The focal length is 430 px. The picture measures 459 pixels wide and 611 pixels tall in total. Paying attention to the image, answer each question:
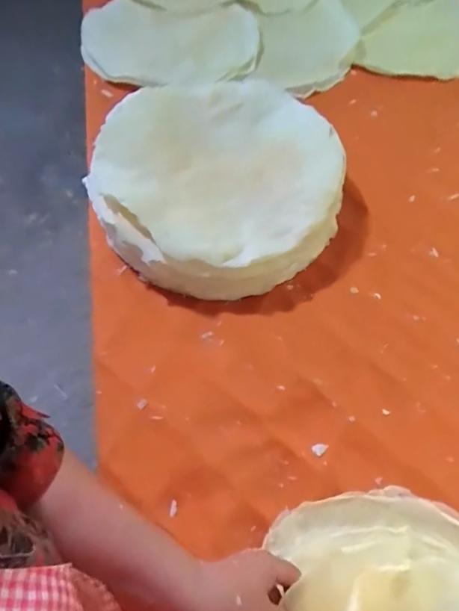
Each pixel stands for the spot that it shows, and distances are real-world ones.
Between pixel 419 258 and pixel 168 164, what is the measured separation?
0.43 metres

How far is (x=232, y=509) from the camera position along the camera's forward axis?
502 mm

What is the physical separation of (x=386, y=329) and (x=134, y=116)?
20.33 inches

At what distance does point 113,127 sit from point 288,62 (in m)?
0.48

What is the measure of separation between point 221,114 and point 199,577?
678mm

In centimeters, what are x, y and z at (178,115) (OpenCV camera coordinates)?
(-8.4, -31.4, 70.5)

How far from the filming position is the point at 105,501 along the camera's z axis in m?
0.36

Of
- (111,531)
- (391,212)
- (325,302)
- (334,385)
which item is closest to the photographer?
(111,531)

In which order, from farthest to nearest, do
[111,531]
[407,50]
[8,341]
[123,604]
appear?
[8,341], [407,50], [123,604], [111,531]

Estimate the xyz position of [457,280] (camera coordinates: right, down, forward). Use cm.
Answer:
(35.9, -3.9, 67.4)

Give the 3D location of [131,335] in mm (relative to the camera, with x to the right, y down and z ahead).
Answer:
(-137, 41, 600)

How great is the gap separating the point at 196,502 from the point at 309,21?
1036 millimetres

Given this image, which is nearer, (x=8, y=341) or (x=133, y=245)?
(x=133, y=245)

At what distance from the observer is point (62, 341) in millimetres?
1463

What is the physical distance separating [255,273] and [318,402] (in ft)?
0.65

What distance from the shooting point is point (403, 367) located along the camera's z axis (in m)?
0.59

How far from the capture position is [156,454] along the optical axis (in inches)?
20.61

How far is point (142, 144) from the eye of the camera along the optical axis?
67.6cm

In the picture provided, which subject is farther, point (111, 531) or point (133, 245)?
point (133, 245)

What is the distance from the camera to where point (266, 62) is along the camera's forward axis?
3.048 feet

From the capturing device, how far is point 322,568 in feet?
1.40

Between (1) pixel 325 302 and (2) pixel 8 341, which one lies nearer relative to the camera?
(1) pixel 325 302

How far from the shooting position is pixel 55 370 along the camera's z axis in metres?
1.41
